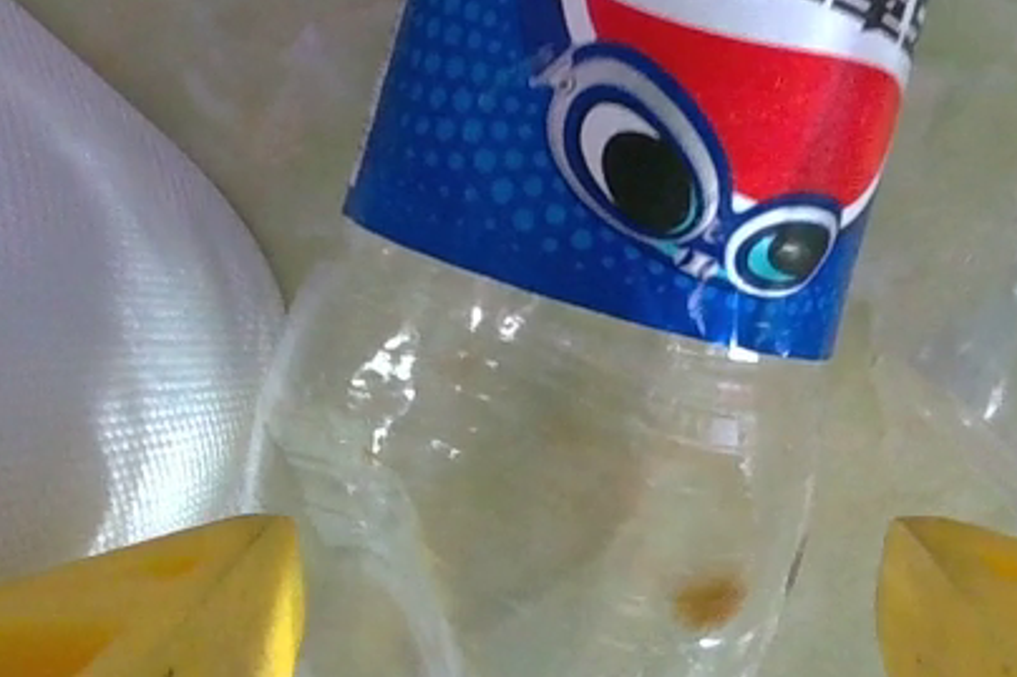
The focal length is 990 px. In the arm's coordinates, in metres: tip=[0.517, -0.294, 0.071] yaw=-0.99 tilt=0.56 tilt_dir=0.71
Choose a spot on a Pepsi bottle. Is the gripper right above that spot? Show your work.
Pepsi bottle: at (673, 300)
Spot straight below the gripper: (617, 410)
Error right in the image: about 0.007 m
Error up in the image: about 0.020 m
Image right, in the arm's axes = (cos(yaw), sin(yaw)) = (cos(-0.99), sin(-0.99)) = (0.549, -0.836)
Image up, in the arm's axes = (-sin(yaw), cos(yaw)) = (0.836, 0.549)
Move = error right * image right + error up * image up = 0.007 * (0.549, -0.836) + 0.020 * (0.836, 0.549) = (0.021, 0.005) m
New position = tip + move = (0.517, -0.294) + (0.021, 0.005) = (0.538, -0.289) m
Distance to move = sqrt(0.021^2 + 0.005^2) = 0.022 m
Lined up (within 0.02 m)? 0.022 >= 0.02, so no
